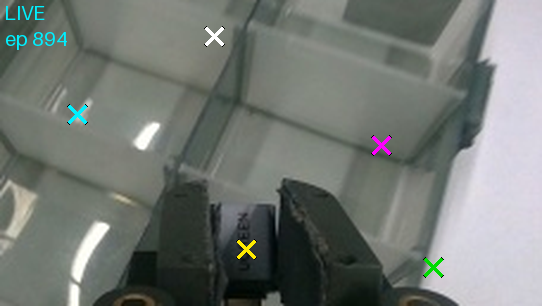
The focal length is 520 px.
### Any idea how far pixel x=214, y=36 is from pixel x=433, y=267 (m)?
~0.101 m

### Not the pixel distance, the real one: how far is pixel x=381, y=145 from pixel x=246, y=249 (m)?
~0.100 m

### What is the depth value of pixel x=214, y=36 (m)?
~0.161 m

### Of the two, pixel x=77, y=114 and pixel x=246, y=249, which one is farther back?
pixel x=77, y=114

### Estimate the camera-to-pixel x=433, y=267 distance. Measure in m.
~0.173 m

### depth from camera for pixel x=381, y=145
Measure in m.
~0.180 m

